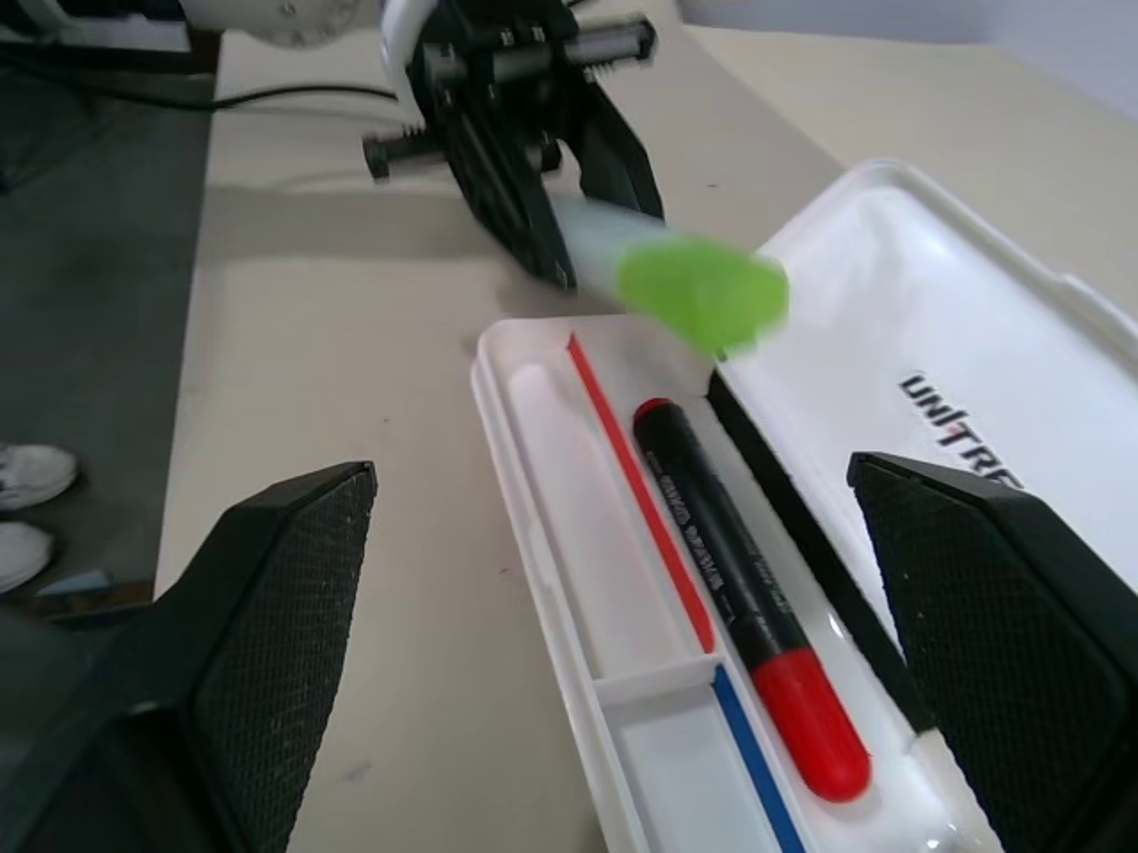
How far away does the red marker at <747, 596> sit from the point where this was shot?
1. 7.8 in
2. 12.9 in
1.
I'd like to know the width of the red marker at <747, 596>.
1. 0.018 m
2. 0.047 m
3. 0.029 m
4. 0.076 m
1.
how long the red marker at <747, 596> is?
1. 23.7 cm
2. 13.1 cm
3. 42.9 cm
2.
